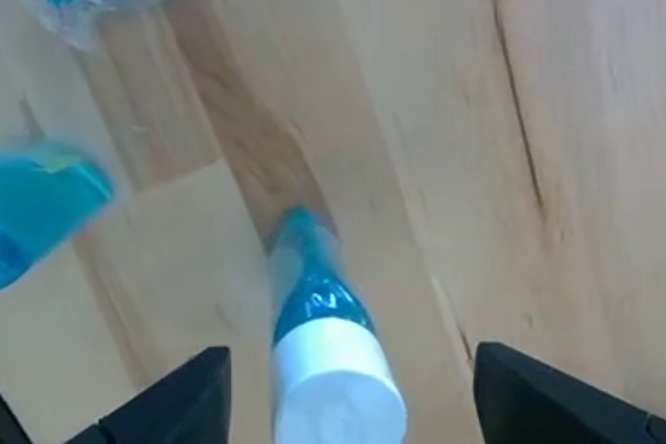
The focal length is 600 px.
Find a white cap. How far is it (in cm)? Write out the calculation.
Position in the image: (329, 384)
Endpoints: (274, 400), (402, 400)
Span in pixels = 402 − 274 = 128 px
Actual span ≈ 2.0 cm
Depth = focal length × actual span / span in pixels = 600 × 2.0 / 128 = 9.4 cm
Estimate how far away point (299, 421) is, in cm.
9.4
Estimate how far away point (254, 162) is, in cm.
16.8
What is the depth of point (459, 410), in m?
0.20
